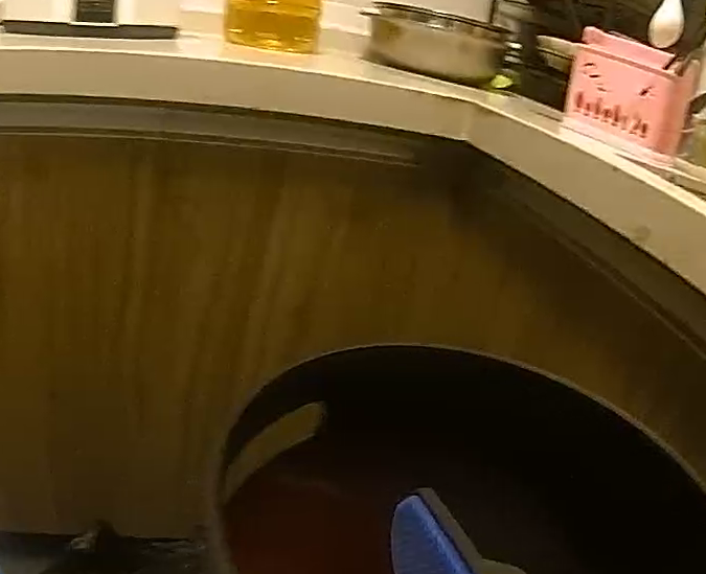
How do point x=252, y=270 and point x=221, y=471 compare, which is closer to the camera? Point x=221, y=471.
What's the straight distance from point x=379, y=226 over to point x=221, y=471? (in inches) 23.8 inches.
Between point x=223, y=382 and point x=344, y=490, what's closest to the camera? Point x=344, y=490.
